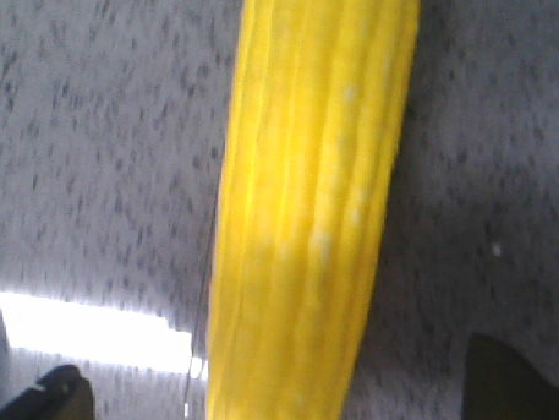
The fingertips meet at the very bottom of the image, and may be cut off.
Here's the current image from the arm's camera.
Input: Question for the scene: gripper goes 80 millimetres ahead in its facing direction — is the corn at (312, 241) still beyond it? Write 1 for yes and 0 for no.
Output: 0
